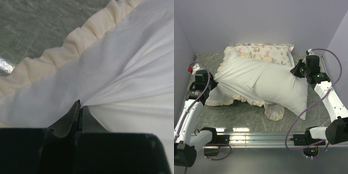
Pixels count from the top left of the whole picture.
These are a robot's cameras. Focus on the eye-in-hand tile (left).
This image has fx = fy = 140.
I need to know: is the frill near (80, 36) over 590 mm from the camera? no
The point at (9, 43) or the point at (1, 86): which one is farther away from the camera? the point at (9, 43)
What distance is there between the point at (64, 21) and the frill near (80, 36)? 137 mm
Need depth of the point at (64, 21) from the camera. 358 mm
